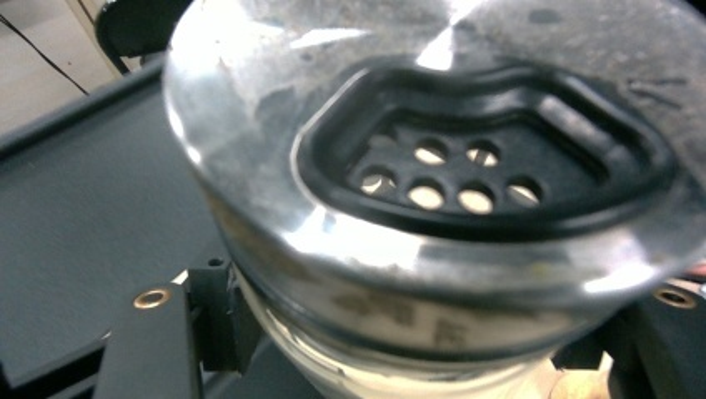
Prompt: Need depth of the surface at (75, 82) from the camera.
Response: Roughly 179 centimetres.

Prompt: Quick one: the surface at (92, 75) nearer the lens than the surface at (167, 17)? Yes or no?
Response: No.

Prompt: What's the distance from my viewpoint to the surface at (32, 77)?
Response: Roughly 162 centimetres.

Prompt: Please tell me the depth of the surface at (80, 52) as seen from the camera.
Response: Roughly 178 centimetres.

